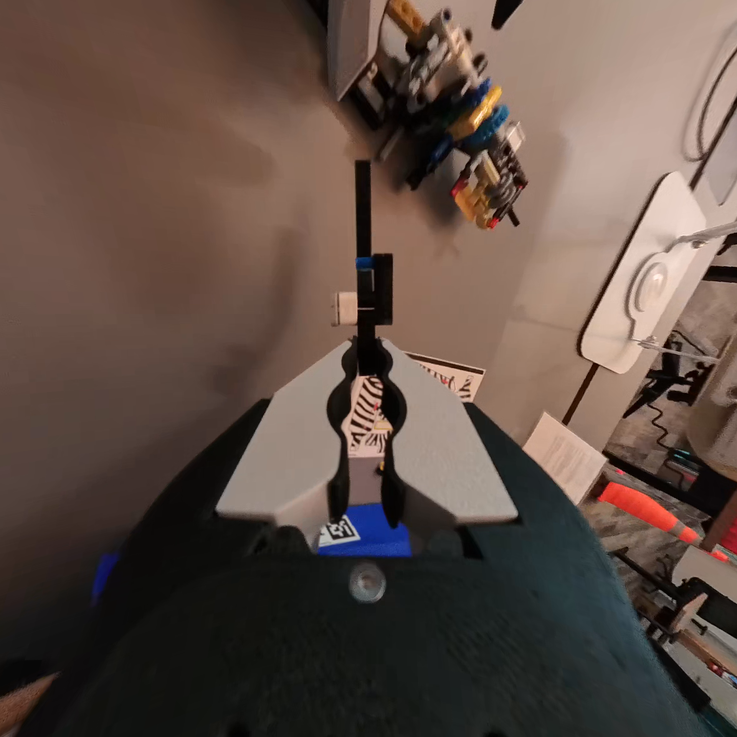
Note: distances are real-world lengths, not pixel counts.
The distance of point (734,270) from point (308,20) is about 84.7 in.
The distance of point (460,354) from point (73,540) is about 12.6 in.
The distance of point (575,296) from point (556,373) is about 3.7 in.
